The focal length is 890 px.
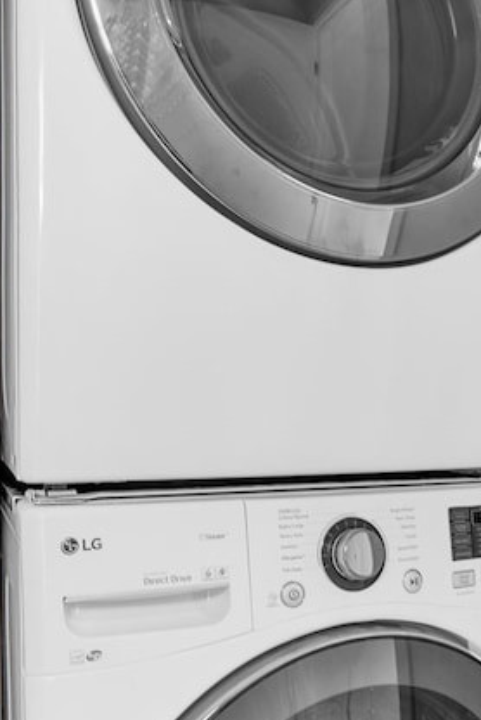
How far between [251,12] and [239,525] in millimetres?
579

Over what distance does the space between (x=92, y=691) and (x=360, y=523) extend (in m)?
0.35

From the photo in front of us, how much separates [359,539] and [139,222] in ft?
1.40

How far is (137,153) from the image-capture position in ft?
3.09

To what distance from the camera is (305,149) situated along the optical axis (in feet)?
3.42

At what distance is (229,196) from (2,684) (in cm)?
68

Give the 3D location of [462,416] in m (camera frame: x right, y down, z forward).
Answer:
(0.28, 0.07, 1.09)

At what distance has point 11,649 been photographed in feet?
3.28

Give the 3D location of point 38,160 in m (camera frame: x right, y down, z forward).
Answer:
(-0.19, -0.19, 0.92)

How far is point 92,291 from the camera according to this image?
927 mm

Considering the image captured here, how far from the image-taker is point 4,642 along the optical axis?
1.10m

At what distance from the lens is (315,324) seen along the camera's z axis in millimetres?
1006

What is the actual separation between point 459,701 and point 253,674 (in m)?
0.28

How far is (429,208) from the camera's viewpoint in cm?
105

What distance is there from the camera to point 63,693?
0.88 meters

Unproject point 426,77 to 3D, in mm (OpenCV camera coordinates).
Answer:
(235, -352, 1117)

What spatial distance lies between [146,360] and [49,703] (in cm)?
35

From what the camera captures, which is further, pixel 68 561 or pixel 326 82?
pixel 326 82

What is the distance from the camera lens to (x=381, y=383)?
1042 mm

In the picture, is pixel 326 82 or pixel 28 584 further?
pixel 326 82
